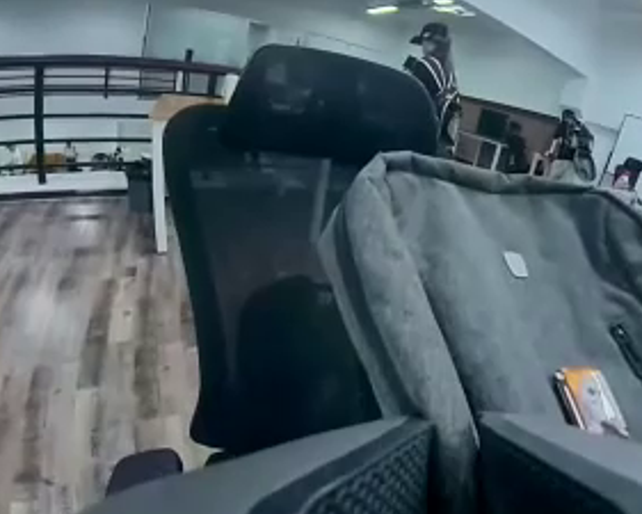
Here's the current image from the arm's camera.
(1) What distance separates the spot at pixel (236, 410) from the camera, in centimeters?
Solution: 58.6
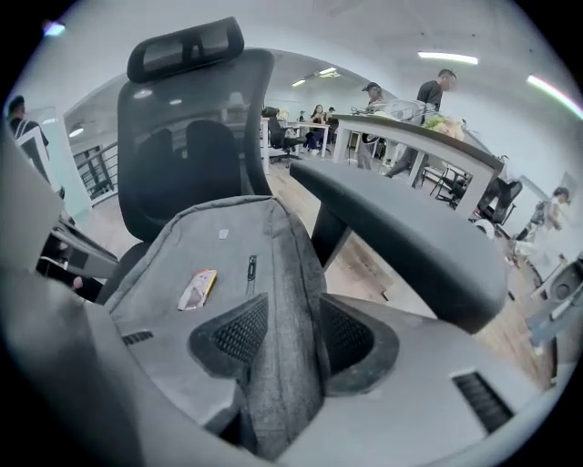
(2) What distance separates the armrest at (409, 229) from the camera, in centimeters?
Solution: 5.2
